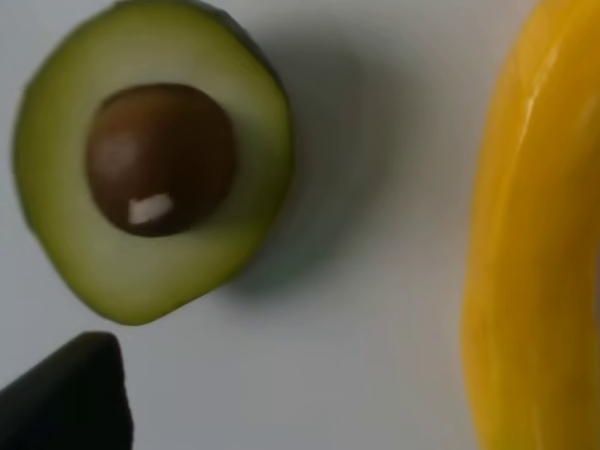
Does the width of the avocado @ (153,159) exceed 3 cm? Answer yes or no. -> Yes
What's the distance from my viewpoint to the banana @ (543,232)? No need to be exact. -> 21 cm, roughly.
